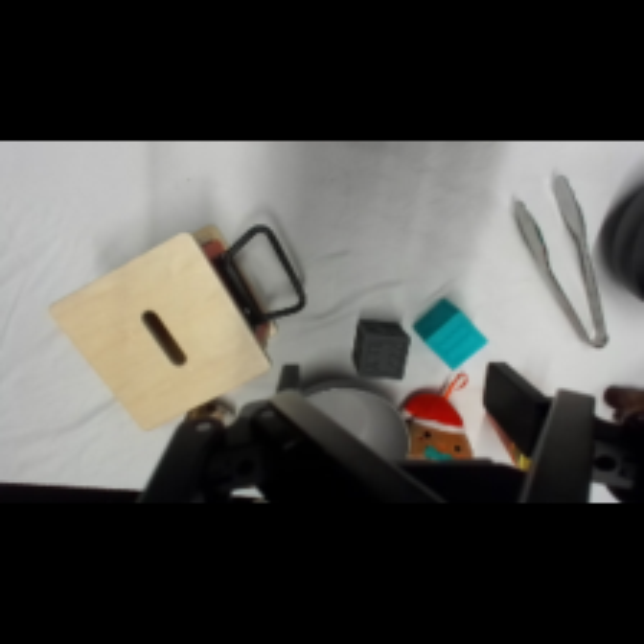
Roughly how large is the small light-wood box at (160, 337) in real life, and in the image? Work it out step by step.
Physical size ≈ 15.1 cm
Edge pixels: (122, 269), (198, 405)
Size in the image = √((198 − 122)² + (405 − 269)²) = 156 px
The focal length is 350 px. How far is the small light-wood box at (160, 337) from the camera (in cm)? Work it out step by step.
Depth = focal length × physical size / size in the image = 350 × 15.1 / 156 = 33.9 cm
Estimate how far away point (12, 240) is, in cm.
40.2
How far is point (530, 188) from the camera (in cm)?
41.5
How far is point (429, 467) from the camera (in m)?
0.086
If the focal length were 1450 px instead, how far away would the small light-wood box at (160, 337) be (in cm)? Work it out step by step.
Depth = focal length × physical size / size in the image = 1450 × 15.1 / 156 = 140.4 cm
